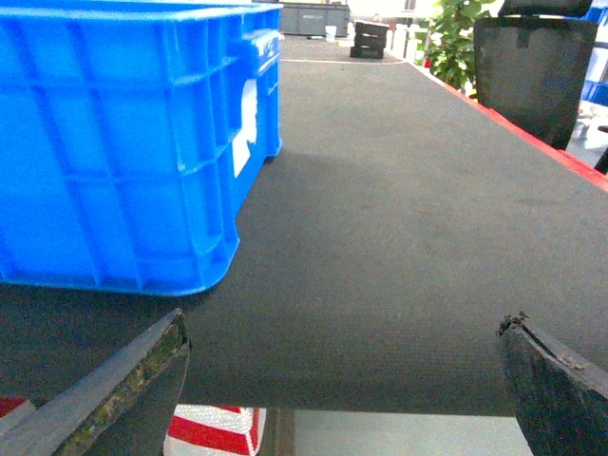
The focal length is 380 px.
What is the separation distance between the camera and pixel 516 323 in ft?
0.31

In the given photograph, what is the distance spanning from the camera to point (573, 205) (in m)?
0.43

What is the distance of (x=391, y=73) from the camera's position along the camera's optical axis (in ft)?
4.25

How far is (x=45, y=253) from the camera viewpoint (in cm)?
25.1

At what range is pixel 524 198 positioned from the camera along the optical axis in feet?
1.46

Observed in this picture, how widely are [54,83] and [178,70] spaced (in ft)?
0.20

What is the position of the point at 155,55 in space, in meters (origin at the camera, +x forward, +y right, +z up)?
(0.181, -0.074, 0.086)

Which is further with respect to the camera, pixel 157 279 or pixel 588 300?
pixel 588 300

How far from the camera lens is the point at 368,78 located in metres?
1.16

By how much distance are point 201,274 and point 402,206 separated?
0.782 ft

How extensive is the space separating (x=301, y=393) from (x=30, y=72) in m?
0.23

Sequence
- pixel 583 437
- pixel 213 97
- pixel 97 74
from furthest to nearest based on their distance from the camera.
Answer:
pixel 213 97, pixel 97 74, pixel 583 437

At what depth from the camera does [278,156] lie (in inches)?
21.07

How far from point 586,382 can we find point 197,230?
8.38 inches

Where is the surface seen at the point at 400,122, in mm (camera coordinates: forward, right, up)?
(746, 177, 223)

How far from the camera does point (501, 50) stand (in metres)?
1.52

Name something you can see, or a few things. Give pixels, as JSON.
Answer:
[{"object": "black bin", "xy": [537, 76]}, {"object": "plant", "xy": [455, 43]}]

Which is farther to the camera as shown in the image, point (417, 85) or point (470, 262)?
point (417, 85)
